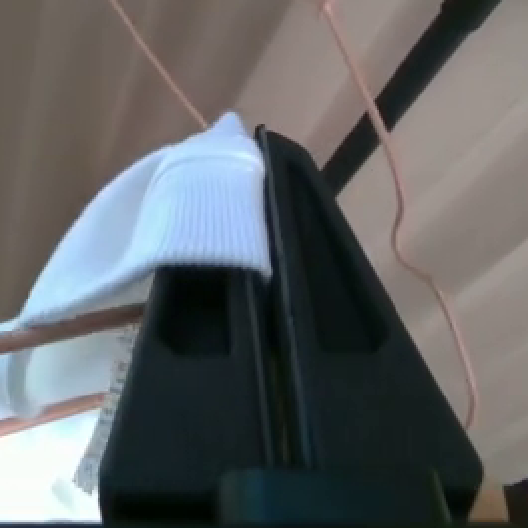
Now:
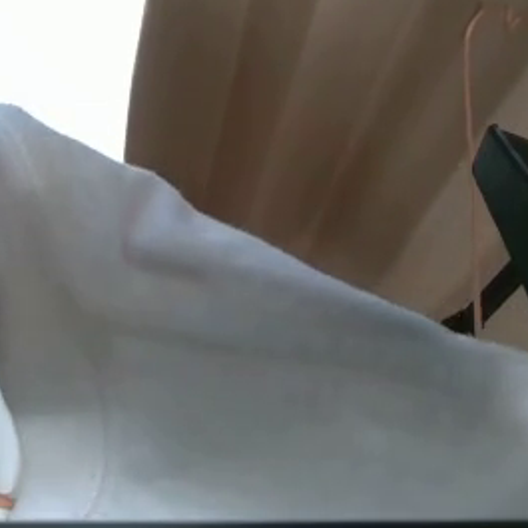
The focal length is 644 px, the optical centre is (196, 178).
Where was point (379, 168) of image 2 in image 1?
[152, 114]
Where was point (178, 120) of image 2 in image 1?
out of view
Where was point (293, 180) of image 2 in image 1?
[62, 132]
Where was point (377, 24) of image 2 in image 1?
out of view
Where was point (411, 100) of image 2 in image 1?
[177, 41]
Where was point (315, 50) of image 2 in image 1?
out of view
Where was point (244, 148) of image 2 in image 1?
[1, 99]
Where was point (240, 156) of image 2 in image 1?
out of view
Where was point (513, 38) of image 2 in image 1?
out of view
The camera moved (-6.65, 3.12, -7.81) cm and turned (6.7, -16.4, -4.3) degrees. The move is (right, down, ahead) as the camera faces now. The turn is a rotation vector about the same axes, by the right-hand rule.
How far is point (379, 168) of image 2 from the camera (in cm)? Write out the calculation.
Match in image 1: (152, 114)
Lens distortion: small
Corrected for the turn = (152, 114) rotated by (-6.7, 16.4, 4.3) degrees = (341, 193)
Disparity in x = 341 - 379 = -38 px
Pixels from centre = 341 - 196 = 145 px
Depth = (focal length · move right - pixels from centre · move ahead) / disparity = (644 · (-6.65) - 145 · (-7.81)) / (-38) = (-4282.6 - (-1132.45)) / (-38) = -3150.15 / (-38) = 82.9 cm
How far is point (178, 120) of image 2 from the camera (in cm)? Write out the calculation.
Match in image 1: out of view, so can't triangulate
Estimated depth ≈ 88.1 cm
